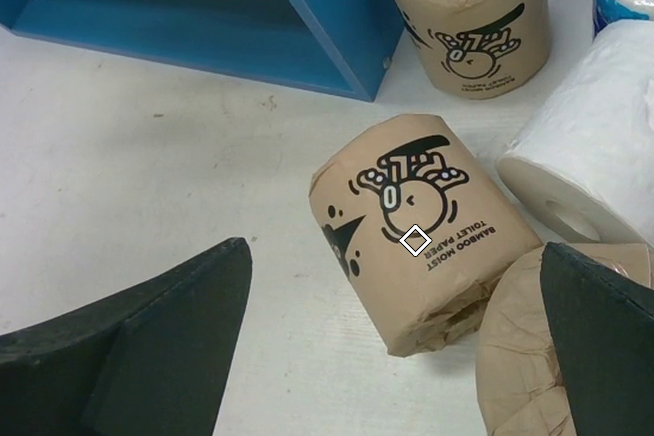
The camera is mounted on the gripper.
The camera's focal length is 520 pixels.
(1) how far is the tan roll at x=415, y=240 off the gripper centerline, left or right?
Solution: right: 0.4 inches
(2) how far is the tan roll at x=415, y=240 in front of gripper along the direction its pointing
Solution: about 2.7 inches
